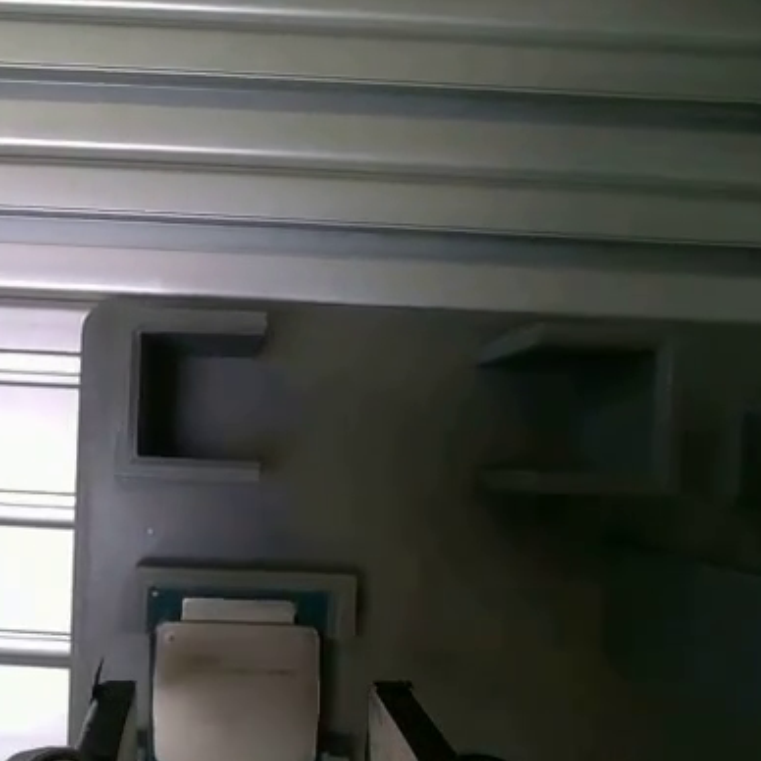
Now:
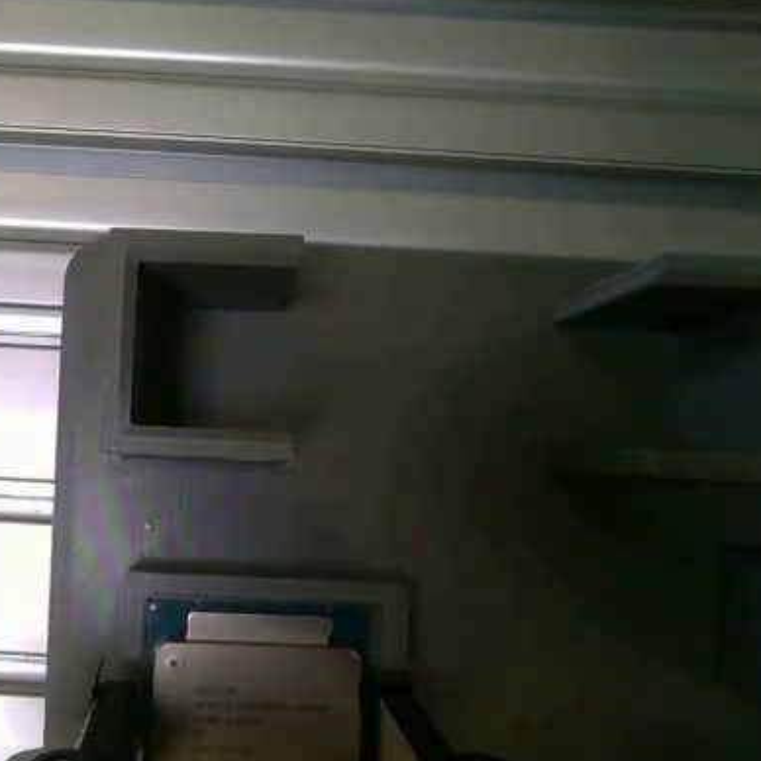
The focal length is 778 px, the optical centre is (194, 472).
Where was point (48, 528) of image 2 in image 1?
[70, 532]
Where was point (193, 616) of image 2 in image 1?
[186, 601]
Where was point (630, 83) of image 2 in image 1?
[534, 167]
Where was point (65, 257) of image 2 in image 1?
[82, 314]
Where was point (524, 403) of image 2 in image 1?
[449, 427]
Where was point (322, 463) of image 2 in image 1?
[288, 478]
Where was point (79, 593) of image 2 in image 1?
[96, 583]
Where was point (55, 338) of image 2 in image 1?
[75, 377]
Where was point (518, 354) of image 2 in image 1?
[444, 388]
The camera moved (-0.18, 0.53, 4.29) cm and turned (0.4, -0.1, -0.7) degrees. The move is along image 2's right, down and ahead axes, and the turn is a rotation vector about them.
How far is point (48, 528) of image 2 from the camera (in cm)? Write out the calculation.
Same point in image 1: (70, 532)
Lens distortion: small
Corrected for the turn = (70, 532) rotated by (-0.4, 0.1, 0.7) degrees = (71, 536)
Disparity in x = 71 - 48 = 23 px
Pixels from centre = 71 - 194 = -123 px
Depth = (focal length · move right - pixels from centre · move ahead) / disparity = (778 · (-0.18) - (-123) · 4.29) / 23 = (-140.04 - (-527.67)) / 23 = 387.63 / 23 = 16.9 cm
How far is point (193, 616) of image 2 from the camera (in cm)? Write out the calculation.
Same point in image 1: (186, 601)
Lens distortion: small
Corrected for the turn = (186, 601) rotated by (-0.4, 0.1, 0.7) degrees = (186, 606)
Disparity in y = 606 - 616 = -10 px
Pixels from centre = 606 - 472 = 134 px
Depth = (focal length · move down - pixels from centre · move ahead) / disparity = (778 · 0.53 - 134 · 4.29) / (-10) = (412.34 - 574.86) / (-10) = -162.52 / (-10) = 16.3 cm
